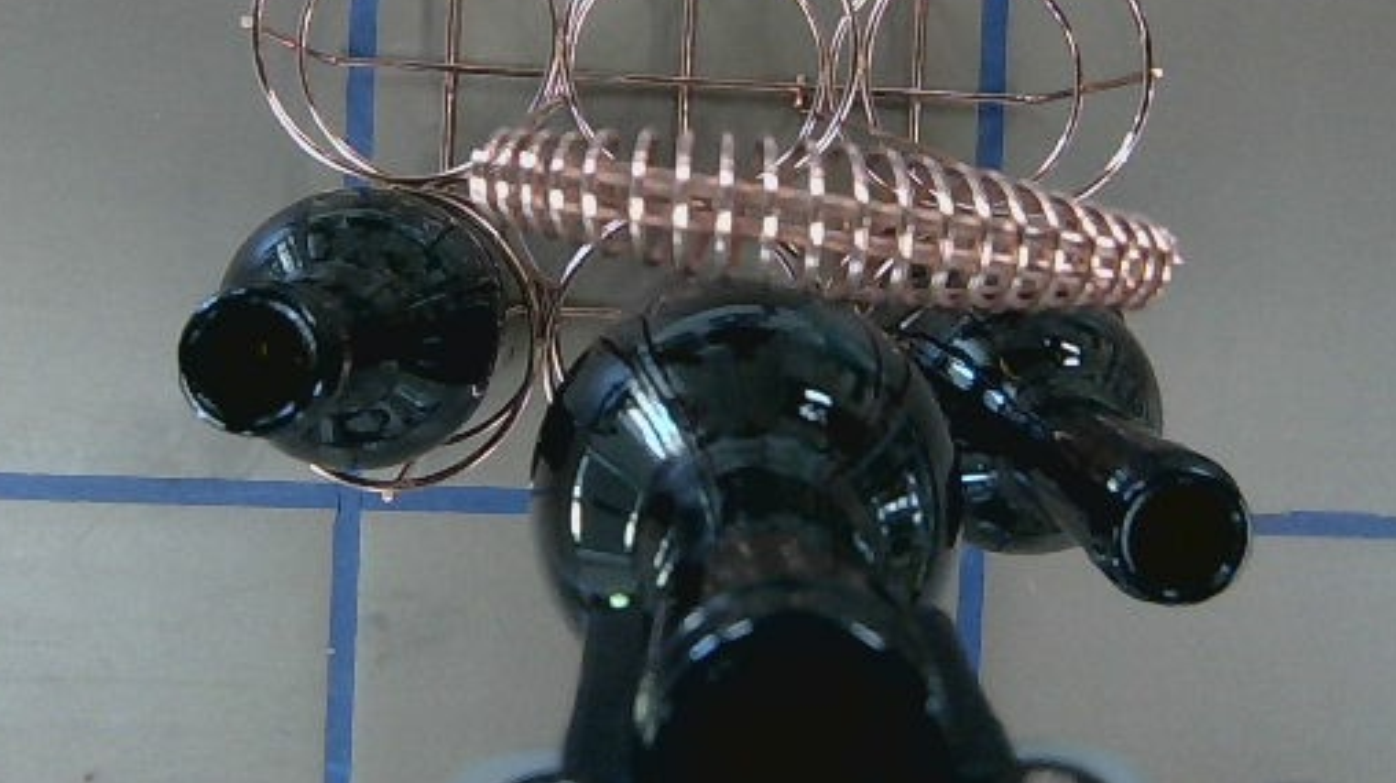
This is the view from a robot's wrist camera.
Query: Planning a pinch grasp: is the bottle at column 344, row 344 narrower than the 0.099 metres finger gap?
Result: Yes
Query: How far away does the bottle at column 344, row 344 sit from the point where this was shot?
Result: Roughly 9.1 inches
